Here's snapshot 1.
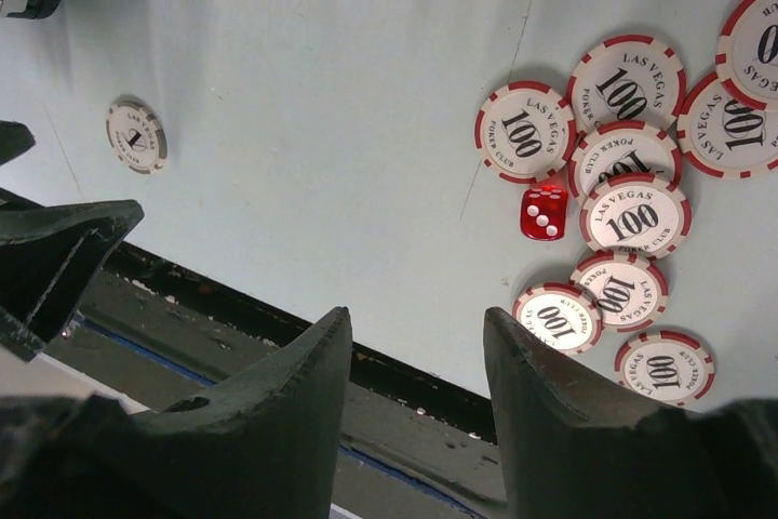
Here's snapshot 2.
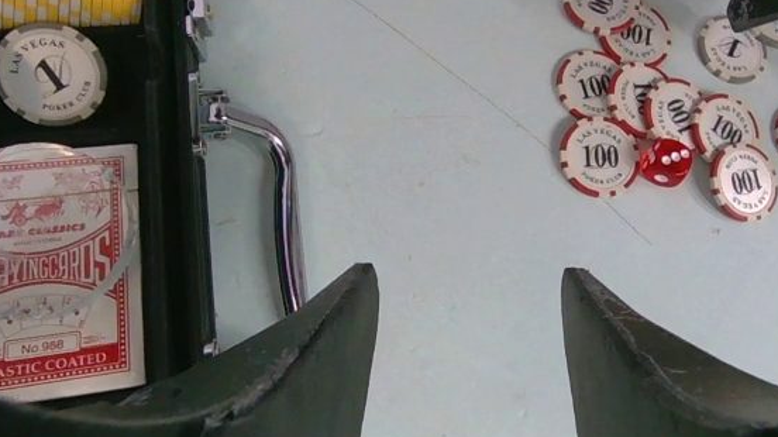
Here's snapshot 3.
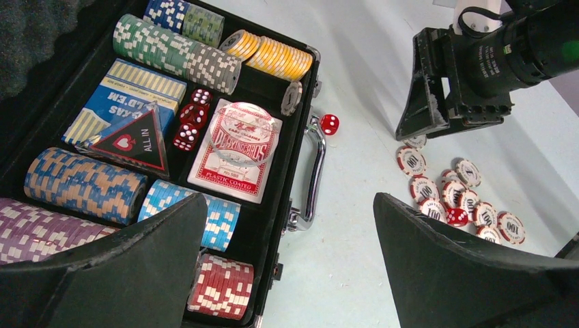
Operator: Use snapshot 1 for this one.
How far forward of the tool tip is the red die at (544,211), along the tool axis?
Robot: 1.9 inches
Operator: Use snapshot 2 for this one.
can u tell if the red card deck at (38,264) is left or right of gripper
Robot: left
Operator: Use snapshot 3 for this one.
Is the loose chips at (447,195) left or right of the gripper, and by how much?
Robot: right 7.4 inches
